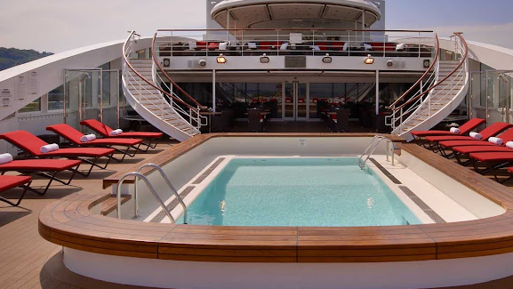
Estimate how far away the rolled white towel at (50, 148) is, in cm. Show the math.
Endpoints: (40, 150), (58, 145)
Actual size ≈ 31.5 cm
Size in pixels = √((58 − 40)² + (150 − 145)²) = 19 px
Focal length ≈ 410 px
Depth = focal length × actual size ÷ size in pixels = 410 × 31.5 ÷ 19 = 679.7 cm
